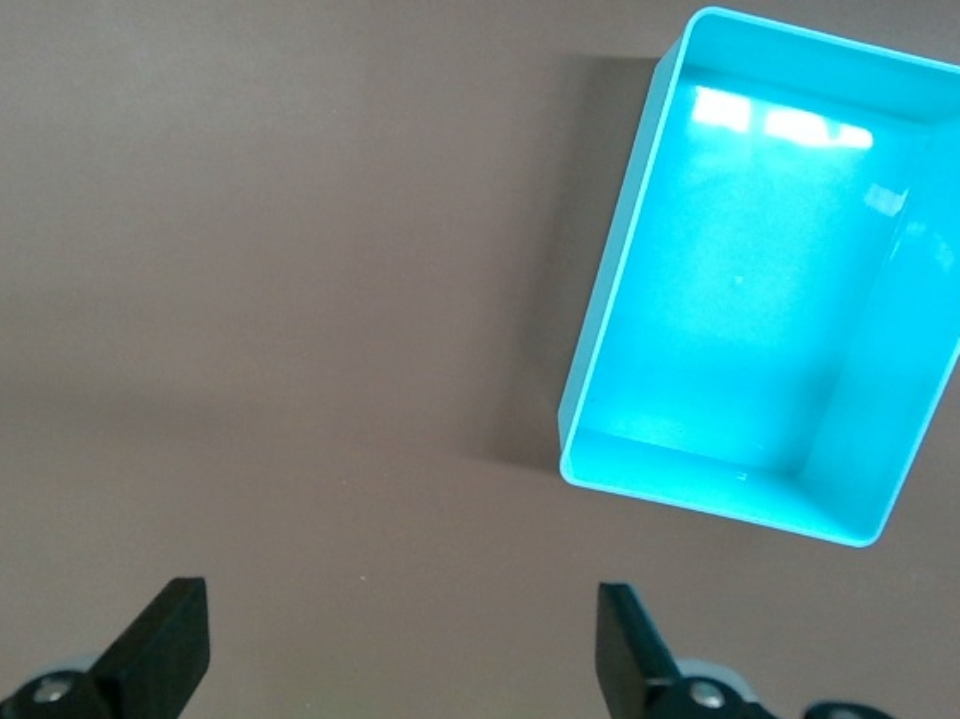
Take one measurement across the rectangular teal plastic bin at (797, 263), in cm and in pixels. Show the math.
Physical size ≈ 31.7 cm
Edge pixels: (728, 515), (859, 42)
Size in pixels = √((859 - 728)² + (515 - 42)²) = 491 px
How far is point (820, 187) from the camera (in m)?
0.51
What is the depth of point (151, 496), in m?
0.60
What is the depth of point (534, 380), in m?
0.56
